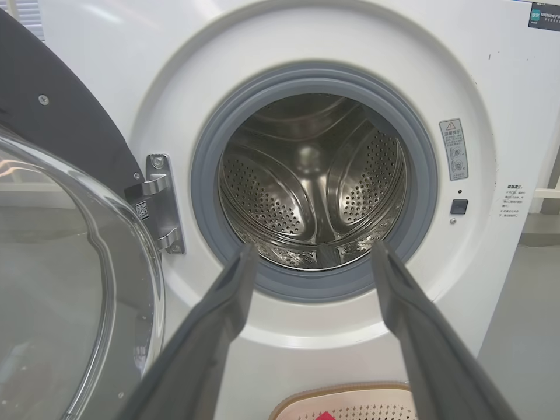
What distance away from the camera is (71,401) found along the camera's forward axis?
26.1 centimetres

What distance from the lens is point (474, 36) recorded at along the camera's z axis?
11.67 inches

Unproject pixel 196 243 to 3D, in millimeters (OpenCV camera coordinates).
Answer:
(-119, 51, 429)

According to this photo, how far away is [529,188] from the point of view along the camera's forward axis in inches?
13.62

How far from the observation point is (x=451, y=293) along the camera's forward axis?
40.7cm

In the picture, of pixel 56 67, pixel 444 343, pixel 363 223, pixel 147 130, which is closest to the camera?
pixel 444 343

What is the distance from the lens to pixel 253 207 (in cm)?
78.4

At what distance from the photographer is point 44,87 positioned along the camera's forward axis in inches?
9.53

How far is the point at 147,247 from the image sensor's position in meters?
0.245

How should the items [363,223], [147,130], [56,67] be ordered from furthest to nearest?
[363,223]
[147,130]
[56,67]

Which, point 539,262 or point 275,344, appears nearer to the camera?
point 275,344

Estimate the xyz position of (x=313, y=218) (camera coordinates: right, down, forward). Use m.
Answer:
(0.095, 0.026, 0.790)

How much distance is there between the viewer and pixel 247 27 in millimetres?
329

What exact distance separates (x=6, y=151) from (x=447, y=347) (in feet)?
0.871

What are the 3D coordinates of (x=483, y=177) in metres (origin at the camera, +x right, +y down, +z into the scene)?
(0.278, -0.046, 0.359)

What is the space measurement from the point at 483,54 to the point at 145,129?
0.409 metres

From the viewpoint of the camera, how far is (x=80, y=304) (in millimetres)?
269

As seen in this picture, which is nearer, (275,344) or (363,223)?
(275,344)

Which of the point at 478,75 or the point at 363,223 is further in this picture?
the point at 363,223

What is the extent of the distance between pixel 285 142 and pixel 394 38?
42.4cm

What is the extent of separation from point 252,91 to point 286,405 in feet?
1.579

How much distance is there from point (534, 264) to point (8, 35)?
1.582 m

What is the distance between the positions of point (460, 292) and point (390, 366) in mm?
183
